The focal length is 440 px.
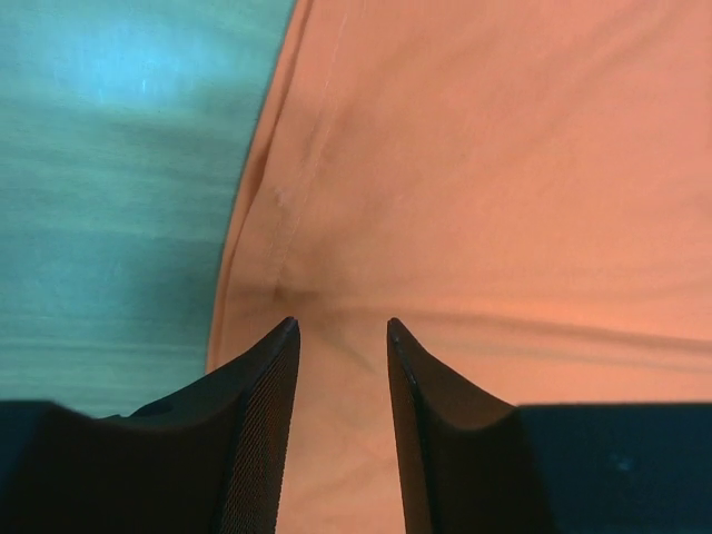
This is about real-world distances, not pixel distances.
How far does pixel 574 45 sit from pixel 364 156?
0.10 metres

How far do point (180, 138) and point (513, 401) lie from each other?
0.19 m

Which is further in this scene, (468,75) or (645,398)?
(645,398)

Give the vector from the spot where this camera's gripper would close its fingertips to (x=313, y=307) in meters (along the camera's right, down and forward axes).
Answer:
(-0.011, -0.005, 0.021)

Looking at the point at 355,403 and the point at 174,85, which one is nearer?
the point at 174,85

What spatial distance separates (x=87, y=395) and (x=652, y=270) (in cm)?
26.2

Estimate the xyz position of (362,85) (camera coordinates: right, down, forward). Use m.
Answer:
(0.001, -0.065, 0.150)

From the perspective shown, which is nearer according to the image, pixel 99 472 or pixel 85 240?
pixel 99 472

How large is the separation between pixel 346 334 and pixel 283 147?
0.08 metres

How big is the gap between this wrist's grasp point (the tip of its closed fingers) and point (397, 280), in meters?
0.04

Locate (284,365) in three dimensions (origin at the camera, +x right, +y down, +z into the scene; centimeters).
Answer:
(-2.0, 2.5, 11.6)

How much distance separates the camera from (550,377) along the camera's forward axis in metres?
0.22

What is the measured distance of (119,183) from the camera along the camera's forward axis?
0.14 meters

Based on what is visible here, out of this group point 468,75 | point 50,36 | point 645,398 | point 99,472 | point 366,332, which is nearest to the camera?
point 99,472

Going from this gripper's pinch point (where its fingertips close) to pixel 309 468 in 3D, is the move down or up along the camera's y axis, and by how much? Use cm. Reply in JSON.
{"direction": "down", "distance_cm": 6.9}

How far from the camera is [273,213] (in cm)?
15.4

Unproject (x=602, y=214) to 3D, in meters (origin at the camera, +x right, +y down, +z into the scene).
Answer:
(0.114, -0.027, 0.202)

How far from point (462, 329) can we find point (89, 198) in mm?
152

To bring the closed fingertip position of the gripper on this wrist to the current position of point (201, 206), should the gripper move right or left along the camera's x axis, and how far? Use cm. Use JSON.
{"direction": "left", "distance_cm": 4.6}

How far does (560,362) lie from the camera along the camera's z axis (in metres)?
0.22

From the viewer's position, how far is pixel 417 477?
0.233 ft

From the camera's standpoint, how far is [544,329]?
211 mm

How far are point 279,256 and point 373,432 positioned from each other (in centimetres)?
9.4

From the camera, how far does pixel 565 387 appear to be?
228mm

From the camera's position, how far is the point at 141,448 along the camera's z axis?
0.149ft

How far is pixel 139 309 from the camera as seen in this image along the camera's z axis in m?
0.15

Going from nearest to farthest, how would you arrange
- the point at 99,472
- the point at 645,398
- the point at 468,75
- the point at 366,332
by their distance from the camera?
the point at 99,472, the point at 468,75, the point at 366,332, the point at 645,398
